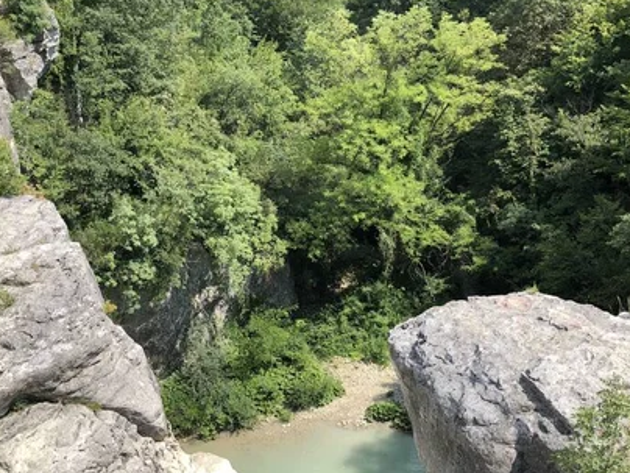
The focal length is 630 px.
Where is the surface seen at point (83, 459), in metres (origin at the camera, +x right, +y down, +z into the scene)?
(-3.13, 3.03, 8.60)

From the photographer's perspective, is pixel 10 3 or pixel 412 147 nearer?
pixel 10 3

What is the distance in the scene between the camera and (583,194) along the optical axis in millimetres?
17878

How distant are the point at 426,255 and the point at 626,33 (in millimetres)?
8869

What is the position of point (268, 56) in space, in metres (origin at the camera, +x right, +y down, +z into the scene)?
(-1.74, -6.88, 25.08)

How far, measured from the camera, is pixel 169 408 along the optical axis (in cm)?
1574

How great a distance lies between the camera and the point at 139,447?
9.74 metres

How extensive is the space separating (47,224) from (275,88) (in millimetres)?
13779

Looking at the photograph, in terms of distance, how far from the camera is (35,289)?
920 cm

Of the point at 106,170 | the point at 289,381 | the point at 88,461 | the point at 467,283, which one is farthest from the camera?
the point at 467,283

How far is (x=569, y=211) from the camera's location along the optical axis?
18.1 metres

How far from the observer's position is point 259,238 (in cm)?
1743

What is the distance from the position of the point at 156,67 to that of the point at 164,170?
4.07 m

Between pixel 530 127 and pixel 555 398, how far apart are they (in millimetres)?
12901

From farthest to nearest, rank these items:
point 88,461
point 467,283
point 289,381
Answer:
point 467,283 > point 289,381 > point 88,461

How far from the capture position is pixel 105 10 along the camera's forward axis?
666 inches

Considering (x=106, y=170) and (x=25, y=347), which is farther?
(x=106, y=170)

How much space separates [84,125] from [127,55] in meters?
2.29

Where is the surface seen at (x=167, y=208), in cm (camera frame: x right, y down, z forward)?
(-334, -62, 1472)

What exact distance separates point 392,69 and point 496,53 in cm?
466

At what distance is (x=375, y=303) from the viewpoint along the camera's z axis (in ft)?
67.0

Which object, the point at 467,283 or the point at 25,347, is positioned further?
the point at 467,283

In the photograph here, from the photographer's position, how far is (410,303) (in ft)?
66.9
